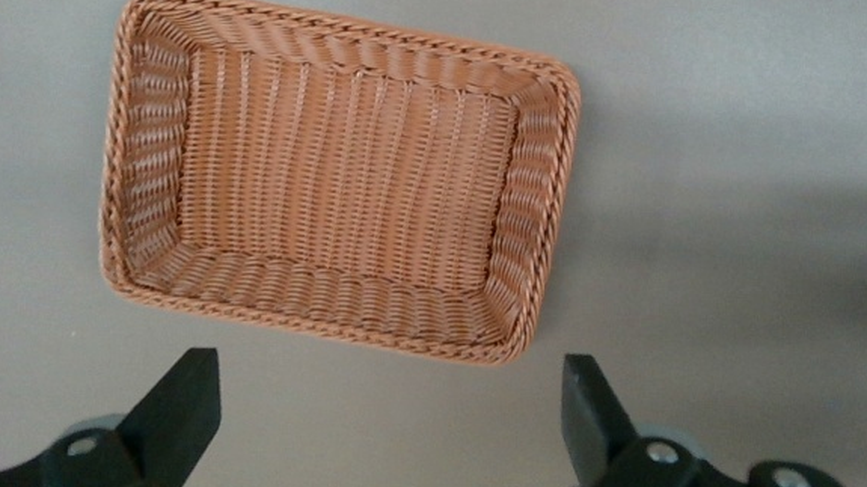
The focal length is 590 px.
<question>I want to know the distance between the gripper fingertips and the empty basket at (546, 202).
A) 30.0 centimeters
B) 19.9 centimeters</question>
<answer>A)</answer>
